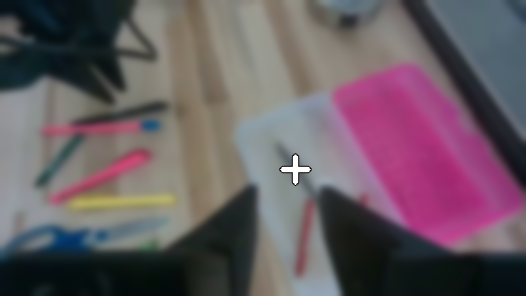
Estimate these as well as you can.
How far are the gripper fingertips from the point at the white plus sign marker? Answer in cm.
23.7
